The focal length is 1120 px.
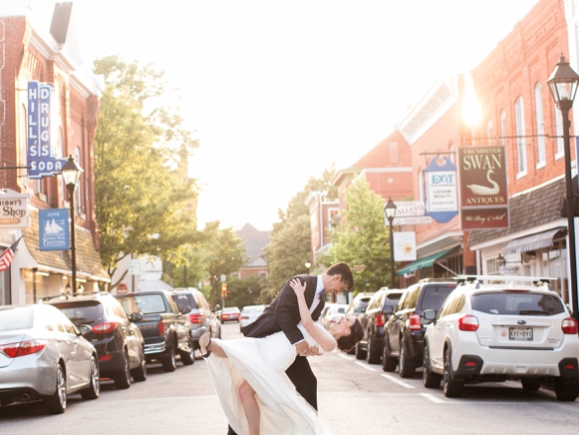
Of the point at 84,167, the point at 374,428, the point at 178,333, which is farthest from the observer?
the point at 84,167

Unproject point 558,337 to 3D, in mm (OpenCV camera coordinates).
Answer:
(3609, 1615, 15411)

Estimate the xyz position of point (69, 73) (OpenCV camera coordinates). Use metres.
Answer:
(-8.16, -5.35, 41.23)

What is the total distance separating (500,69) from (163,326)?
16474 millimetres

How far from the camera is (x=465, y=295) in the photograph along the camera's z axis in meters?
16.1

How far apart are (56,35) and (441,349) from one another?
30472mm

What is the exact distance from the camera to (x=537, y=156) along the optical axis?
3171 centimetres

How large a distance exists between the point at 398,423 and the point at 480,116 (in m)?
28.0

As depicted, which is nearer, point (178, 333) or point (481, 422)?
point (481, 422)

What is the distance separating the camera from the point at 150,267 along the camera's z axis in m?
78.0

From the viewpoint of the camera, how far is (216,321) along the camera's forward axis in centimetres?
3616

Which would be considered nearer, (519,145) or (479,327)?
(479,327)

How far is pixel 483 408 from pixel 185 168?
153ft

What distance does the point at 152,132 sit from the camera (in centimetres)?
5493

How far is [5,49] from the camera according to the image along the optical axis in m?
33.8

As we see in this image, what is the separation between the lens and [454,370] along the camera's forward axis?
15516mm

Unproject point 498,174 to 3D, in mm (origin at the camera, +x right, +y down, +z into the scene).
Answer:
(5719, -1190, 31257)

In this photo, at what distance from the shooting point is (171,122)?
5959 cm

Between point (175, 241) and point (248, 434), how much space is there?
38556 millimetres

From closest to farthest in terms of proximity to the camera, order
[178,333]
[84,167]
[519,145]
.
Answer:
1. [178,333]
2. [519,145]
3. [84,167]

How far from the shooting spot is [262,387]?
898 centimetres

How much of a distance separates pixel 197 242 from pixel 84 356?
106 ft

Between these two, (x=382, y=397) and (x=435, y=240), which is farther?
(x=435, y=240)
